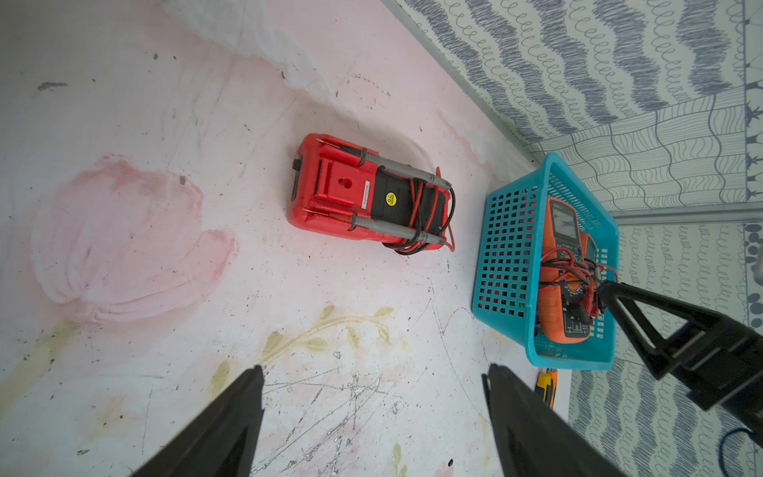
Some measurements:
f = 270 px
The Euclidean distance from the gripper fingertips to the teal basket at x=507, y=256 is 34 cm.
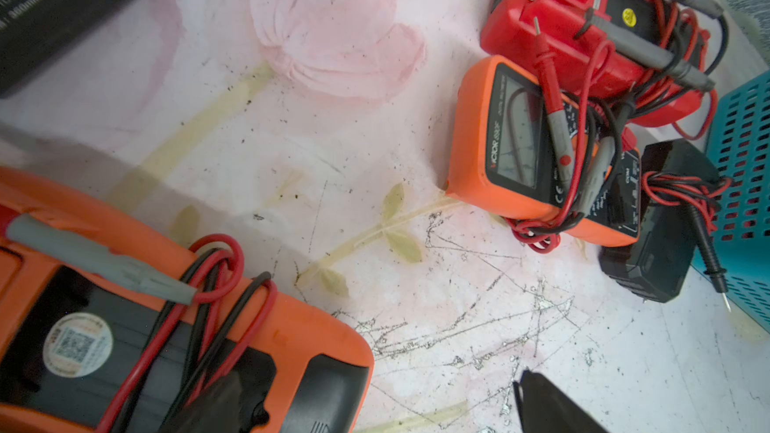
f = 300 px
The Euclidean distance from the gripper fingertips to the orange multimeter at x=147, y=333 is 9 cm.
